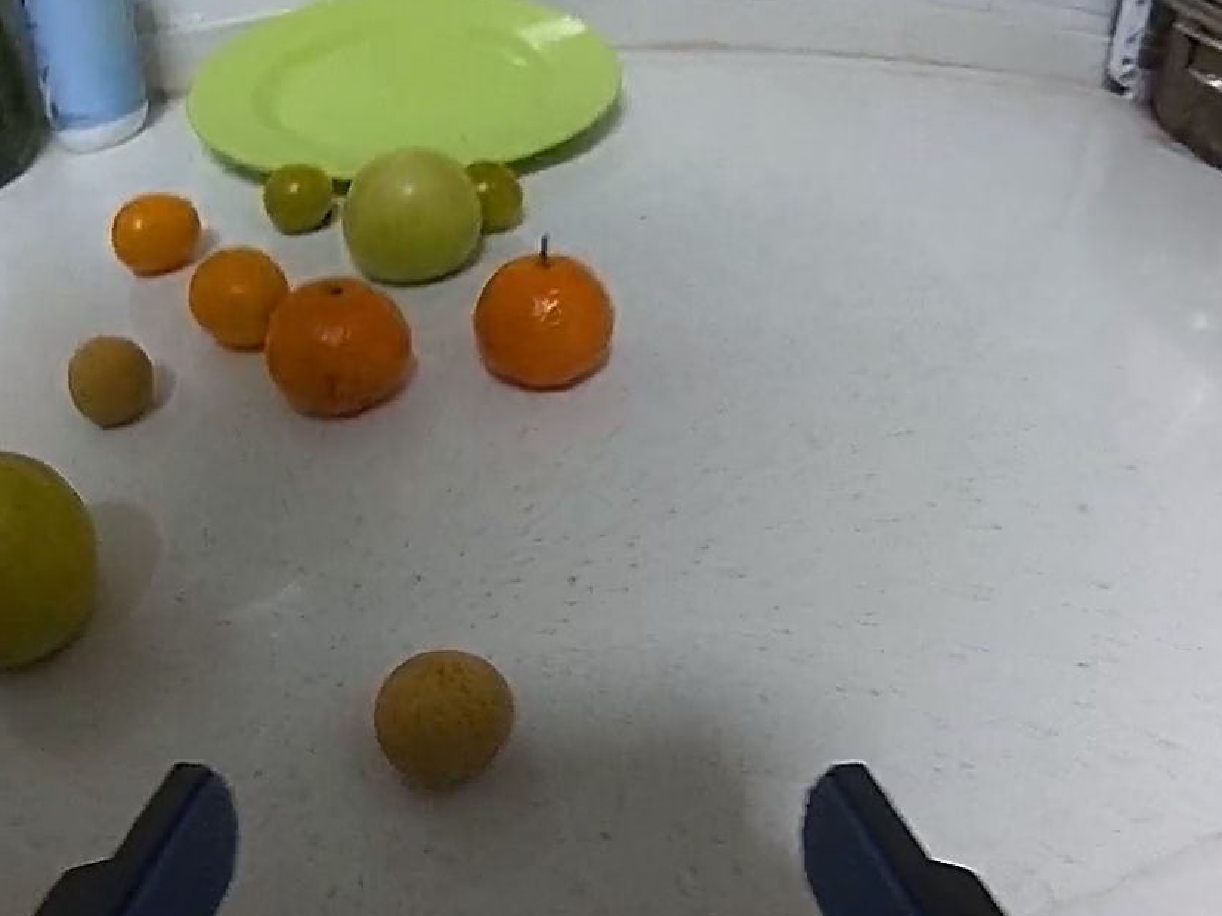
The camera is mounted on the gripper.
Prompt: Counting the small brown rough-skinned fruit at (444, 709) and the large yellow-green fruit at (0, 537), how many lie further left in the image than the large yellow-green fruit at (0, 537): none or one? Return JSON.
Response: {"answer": "none"}

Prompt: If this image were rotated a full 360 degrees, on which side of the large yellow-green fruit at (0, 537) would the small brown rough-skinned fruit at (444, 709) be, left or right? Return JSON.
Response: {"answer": "right"}

